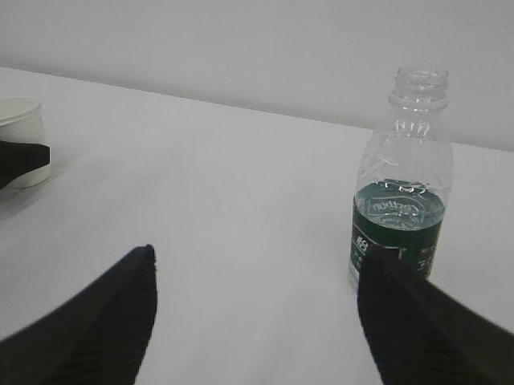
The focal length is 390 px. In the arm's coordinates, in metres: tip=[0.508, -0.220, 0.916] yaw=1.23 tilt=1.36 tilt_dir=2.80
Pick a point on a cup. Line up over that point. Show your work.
Cup: at (20, 140)
Where the gripper would land: below the image
Offset right in the image: about -0.235 m
Offset up in the image: about 0.273 m
Image right, in the arm's axes = (cos(yaw), sin(yaw)) = (cos(1.23), sin(1.23)) = (0.334, 0.942)
Image up, in the arm's axes = (-sin(yaw), cos(yaw)) = (-0.942, 0.334)
Move = offset right * image right + offset up * image up = -0.235 * (0.334, 0.942) + 0.273 * (-0.942, 0.334) = (-0.336, -0.130) m
New position = tip + move = (0.508, -0.220) + (-0.336, -0.130) = (0.172, -0.350) m
Length of the move = sqrt((-0.336)^2 + (-0.130)^2) = 0.360 m
Already lined up (within 0.02 m)? 0.360 >= 0.02, so no
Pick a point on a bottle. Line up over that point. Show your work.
Bottle: at (401, 208)
Where the gripper would land: below the image
Offset right in the image: about 0.093 m
Offset up in the image: about 0.101 m
Image right, in the arm's axes = (cos(yaw), sin(yaw)) = (cos(1.23), sin(1.23)) = (0.334, 0.942)
Image up, in the arm's axes = (-sin(yaw), cos(yaw)) = (-0.942, 0.334)
Move = offset right * image right + offset up * image up = 0.093 * (0.334, 0.942) + 0.101 * (-0.942, 0.334) = (-0.064, 0.121) m
New position = tip + move = (0.508, -0.220) + (-0.064, 0.121) = (0.444, -0.099) m
Length of the move = sqrt((-0.064)^2 + 0.121^2) = 0.137 m
Already lined up (within 0.02 m)? 0.137 >= 0.02, so no
